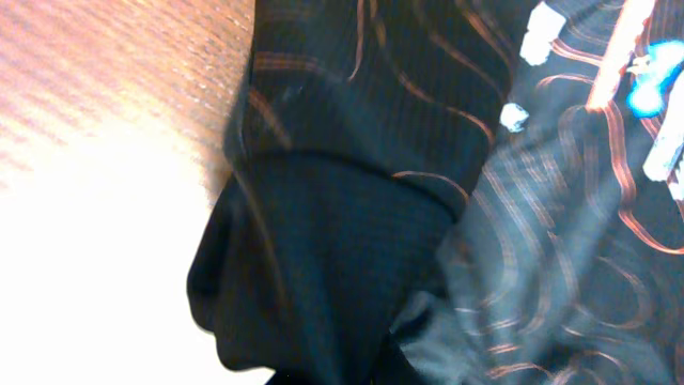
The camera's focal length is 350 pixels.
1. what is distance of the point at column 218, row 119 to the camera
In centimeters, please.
13 centimeters
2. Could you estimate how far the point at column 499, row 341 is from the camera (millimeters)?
193 millimeters
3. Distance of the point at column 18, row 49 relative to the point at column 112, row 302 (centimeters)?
9 centimeters
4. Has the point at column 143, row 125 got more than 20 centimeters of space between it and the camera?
no
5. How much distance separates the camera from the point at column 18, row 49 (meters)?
0.11 meters
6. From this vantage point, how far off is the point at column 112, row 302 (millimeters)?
129 millimeters
